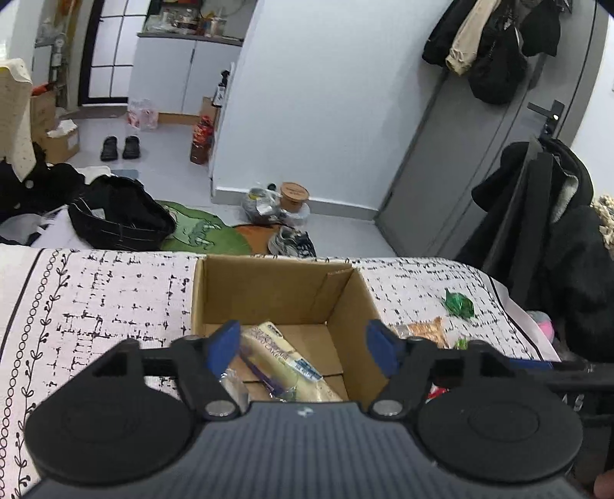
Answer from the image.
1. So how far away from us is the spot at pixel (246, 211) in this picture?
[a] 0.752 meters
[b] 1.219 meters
b
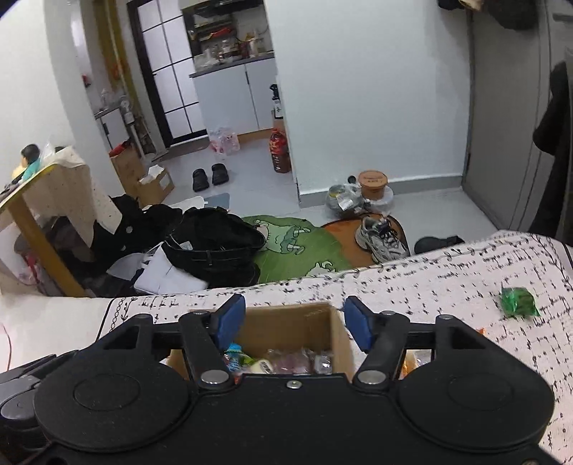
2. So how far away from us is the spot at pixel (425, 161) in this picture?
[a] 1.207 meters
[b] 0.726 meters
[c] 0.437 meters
a
